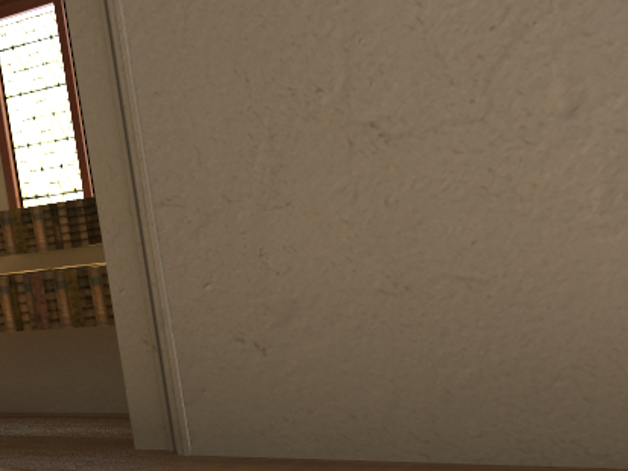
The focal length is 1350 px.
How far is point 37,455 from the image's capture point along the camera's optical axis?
772 centimetres

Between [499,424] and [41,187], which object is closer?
[499,424]

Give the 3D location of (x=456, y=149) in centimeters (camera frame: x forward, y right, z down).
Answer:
(587, 61, -37)

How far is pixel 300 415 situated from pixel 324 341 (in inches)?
16.7

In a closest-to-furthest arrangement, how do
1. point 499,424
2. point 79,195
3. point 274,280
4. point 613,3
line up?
point 613,3
point 499,424
point 274,280
point 79,195

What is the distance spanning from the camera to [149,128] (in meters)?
6.98

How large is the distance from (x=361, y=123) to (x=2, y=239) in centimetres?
315

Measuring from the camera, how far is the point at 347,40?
20.2ft

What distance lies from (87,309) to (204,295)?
4.39ft

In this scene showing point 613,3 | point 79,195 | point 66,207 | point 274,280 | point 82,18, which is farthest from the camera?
point 79,195

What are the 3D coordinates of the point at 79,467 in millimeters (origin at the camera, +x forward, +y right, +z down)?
(7178, -1262, 1250)

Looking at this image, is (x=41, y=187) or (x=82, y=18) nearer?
(x=82, y=18)

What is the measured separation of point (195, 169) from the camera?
6.82m

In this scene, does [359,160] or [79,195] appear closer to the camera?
[359,160]

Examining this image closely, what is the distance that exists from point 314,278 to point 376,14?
1283 mm

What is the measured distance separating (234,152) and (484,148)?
4.59ft

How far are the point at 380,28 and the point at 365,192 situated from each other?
74 centimetres

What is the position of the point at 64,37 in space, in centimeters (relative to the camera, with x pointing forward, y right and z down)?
(860, -160, -127)

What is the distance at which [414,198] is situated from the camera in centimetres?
604

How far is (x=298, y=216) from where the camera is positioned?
645 cm

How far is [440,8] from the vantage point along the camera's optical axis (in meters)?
5.83

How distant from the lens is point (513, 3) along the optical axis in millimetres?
5625

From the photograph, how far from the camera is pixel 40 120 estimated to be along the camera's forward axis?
8954mm
